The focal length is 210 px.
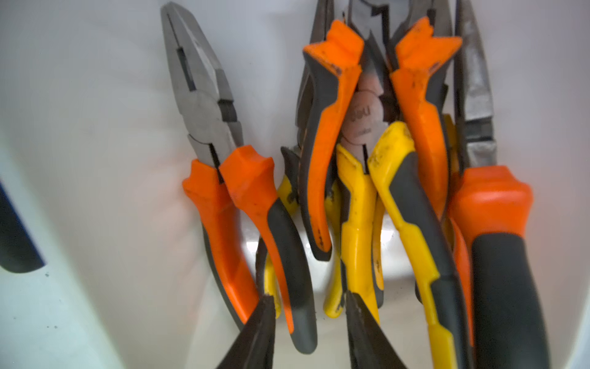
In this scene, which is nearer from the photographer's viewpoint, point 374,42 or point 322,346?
point 374,42

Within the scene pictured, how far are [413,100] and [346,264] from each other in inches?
2.73

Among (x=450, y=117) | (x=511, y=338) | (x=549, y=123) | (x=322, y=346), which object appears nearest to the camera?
(x=511, y=338)

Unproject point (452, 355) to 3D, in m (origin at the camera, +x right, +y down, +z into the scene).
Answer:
(0.051, 0.055, 0.072)

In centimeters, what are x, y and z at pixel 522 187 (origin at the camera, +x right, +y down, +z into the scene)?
(7.2, 0.1, 6.8)

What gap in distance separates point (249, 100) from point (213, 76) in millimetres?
19

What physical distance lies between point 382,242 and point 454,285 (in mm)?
56

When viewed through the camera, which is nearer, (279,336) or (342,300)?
(342,300)

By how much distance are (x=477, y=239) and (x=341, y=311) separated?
0.10 m

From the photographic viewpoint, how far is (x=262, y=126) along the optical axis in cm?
10.4

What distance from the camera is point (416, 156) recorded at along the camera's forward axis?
0.254ft

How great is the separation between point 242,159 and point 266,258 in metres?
0.05

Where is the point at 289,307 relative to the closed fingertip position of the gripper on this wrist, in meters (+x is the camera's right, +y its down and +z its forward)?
(-0.007, 0.003, 0.001)

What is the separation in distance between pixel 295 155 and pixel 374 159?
0.125 feet

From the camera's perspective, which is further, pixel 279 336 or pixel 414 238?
pixel 279 336

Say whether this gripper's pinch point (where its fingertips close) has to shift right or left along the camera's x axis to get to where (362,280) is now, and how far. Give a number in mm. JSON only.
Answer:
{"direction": "right", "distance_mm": 26}

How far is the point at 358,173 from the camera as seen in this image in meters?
0.09

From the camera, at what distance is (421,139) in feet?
0.26

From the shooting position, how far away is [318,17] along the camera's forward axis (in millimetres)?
90

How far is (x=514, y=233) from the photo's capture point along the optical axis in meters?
0.07

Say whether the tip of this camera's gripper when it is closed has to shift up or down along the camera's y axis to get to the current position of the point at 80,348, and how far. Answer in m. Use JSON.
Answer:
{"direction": "down", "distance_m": 0.050}

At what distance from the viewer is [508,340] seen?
64 millimetres

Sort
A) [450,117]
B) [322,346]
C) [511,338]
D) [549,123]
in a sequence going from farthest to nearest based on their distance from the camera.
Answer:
[322,346]
[549,123]
[450,117]
[511,338]

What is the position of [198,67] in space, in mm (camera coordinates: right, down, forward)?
(-45, -46, 87)

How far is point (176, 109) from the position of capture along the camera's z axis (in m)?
0.10

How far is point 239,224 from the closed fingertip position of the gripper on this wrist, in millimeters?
53

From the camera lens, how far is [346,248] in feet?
0.31
